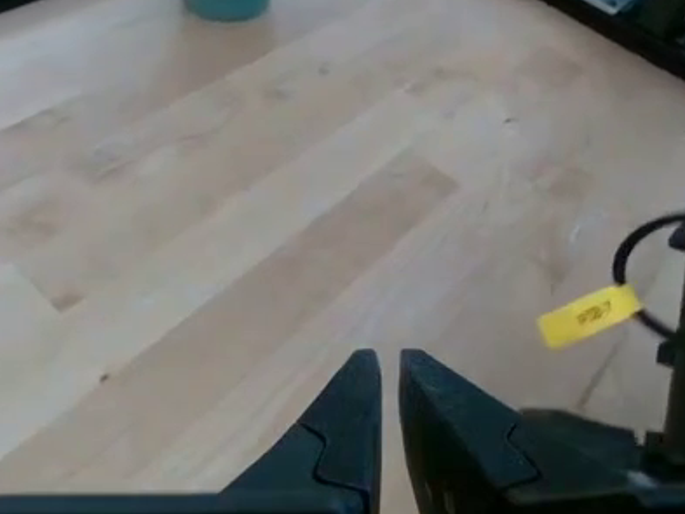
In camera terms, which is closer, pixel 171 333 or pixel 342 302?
pixel 171 333

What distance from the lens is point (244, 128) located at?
1.287 ft

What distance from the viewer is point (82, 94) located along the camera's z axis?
383mm

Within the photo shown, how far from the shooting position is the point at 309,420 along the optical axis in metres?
0.075

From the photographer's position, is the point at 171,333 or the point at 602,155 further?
the point at 602,155

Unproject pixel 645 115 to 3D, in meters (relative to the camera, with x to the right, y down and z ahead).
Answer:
(0.258, -0.120, 0.485)

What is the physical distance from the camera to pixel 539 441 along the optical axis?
0.224 feet

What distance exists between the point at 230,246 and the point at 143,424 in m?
0.114

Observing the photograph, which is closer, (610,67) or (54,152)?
(54,152)

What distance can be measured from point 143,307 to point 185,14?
10.70 inches

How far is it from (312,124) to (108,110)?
13.9 cm

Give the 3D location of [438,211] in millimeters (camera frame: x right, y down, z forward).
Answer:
(64, -30, 379)

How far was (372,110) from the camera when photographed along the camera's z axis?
1.400 feet

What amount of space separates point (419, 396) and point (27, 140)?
352 millimetres

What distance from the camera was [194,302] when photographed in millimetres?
307

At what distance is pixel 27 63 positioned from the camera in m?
0.391

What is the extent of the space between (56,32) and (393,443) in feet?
1.234

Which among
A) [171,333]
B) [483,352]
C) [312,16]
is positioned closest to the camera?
[171,333]

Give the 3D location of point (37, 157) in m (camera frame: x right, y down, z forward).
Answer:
(-0.189, -0.061, 0.345)

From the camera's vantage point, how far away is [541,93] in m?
0.477

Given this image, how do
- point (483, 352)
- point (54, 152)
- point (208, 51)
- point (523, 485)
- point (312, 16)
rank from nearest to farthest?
point (523, 485), point (483, 352), point (54, 152), point (208, 51), point (312, 16)

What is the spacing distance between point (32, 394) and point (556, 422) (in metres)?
0.234

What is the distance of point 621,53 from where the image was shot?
53.5 cm
